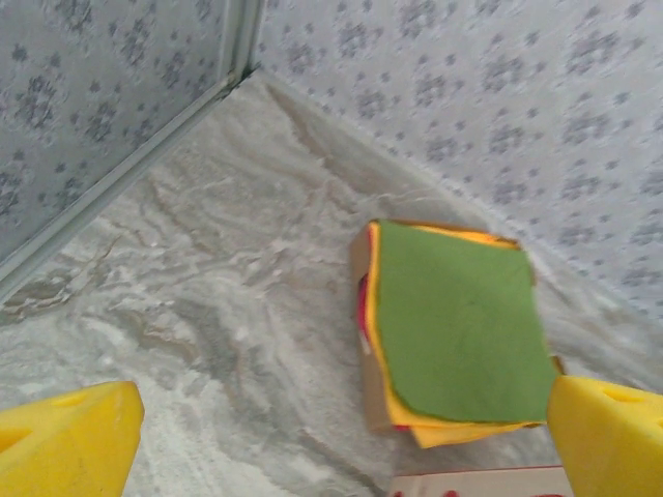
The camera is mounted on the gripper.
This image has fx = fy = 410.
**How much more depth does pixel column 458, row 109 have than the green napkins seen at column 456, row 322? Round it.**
approx. 11 centimeters

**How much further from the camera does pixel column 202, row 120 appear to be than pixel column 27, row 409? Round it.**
approx. 42 centimeters

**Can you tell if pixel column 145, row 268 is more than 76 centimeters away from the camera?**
nope

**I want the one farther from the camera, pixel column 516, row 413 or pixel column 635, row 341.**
pixel column 635, row 341

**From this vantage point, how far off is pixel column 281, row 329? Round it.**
approx. 40 centimeters

